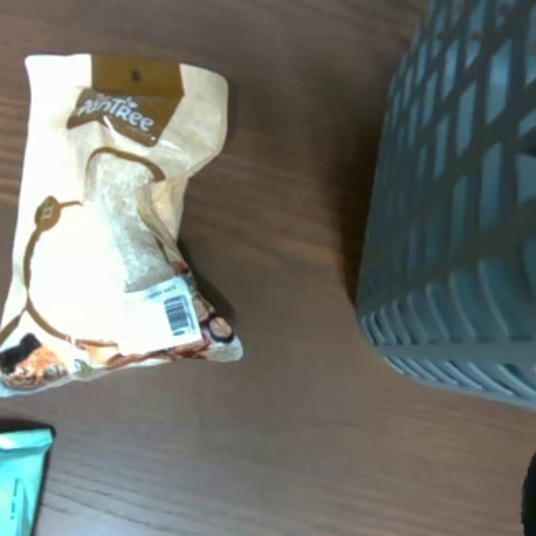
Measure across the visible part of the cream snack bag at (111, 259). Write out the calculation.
Real size ≈ 20.3 cm
Edge pixels: (104, 59), (115, 368)
Size in the image = √((115 - 104)² + (368 - 59)²) = 309 px
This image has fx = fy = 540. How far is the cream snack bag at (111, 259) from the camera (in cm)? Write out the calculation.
Depth = focal length · real size / size in the image = 540 · 20.3 / 309 = 35.5 cm
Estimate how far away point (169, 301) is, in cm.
32.4
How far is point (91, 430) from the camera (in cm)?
33.9
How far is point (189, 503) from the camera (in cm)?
33.6
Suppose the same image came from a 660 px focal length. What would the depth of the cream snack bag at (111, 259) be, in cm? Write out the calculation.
Depth = focal length · real size / size in the image = 660 · 20.3 / 309 = 43.4 cm
